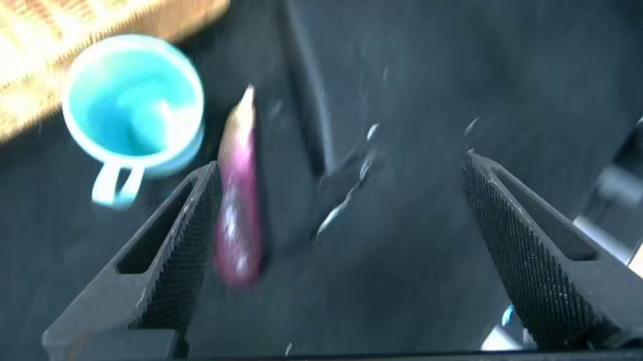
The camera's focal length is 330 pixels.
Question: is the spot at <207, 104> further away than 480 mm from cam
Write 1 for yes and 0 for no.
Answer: 0

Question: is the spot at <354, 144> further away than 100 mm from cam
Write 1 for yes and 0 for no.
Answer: 1

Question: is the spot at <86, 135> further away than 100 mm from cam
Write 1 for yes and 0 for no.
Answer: 1

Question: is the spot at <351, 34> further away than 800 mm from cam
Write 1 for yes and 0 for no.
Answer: 0

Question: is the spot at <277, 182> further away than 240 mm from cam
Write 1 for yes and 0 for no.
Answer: 1

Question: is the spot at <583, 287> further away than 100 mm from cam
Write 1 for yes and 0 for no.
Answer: 0

